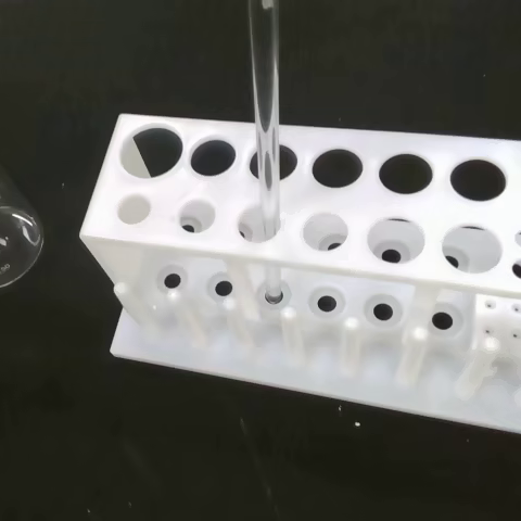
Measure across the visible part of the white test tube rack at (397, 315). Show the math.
Physical size ≈ 13.1 cm
Edge pixels: (297, 389), (314, 128)
Size in the image = sqrt((314 - 297)^2 + (389 - 128)^2) = 262 px
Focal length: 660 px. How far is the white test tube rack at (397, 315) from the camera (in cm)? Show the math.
Depth = focal length * physical size / size in the image = 660 * 13.1 / 262 = 33.0 cm
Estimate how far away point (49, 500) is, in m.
0.343
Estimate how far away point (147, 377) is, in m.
0.362
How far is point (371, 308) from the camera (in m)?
0.347
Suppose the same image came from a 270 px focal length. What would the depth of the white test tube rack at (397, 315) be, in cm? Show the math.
Depth = focal length * physical size / size in the image = 270 * 13.1 / 262 = 13.5 cm
